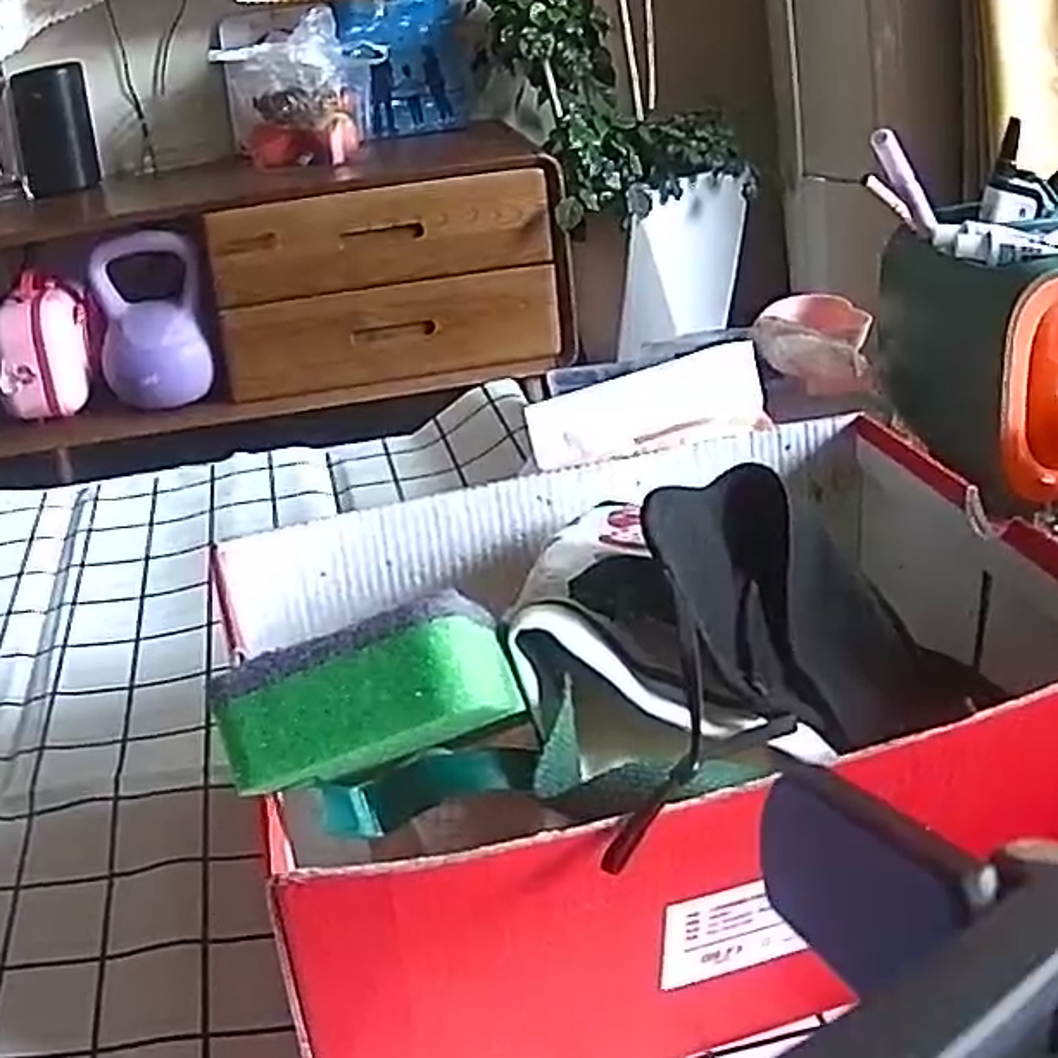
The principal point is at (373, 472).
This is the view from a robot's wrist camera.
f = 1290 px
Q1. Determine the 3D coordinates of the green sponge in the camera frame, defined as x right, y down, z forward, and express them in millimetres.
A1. (-2, 53, 293)

